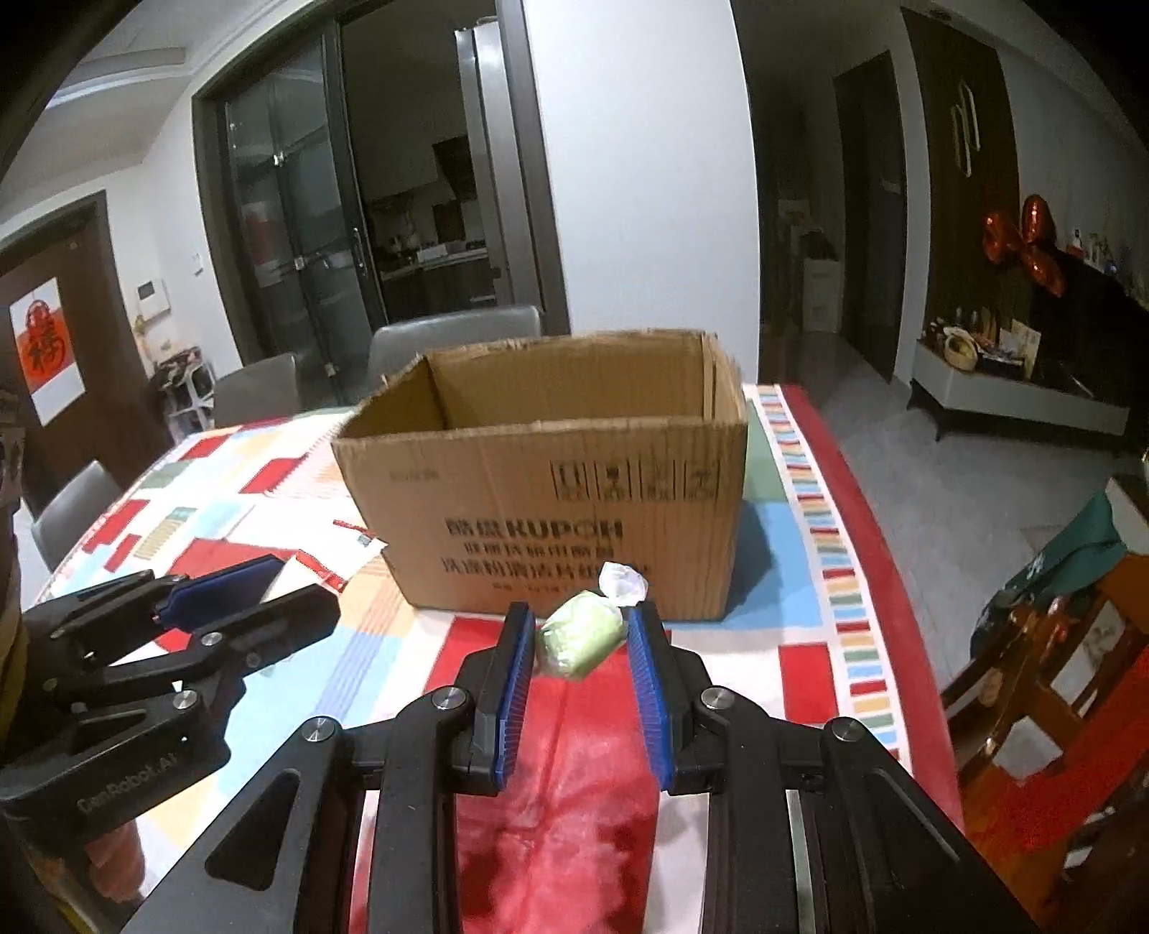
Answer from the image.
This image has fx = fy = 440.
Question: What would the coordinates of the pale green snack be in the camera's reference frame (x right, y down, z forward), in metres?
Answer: (0.001, 0.037, 0.117)

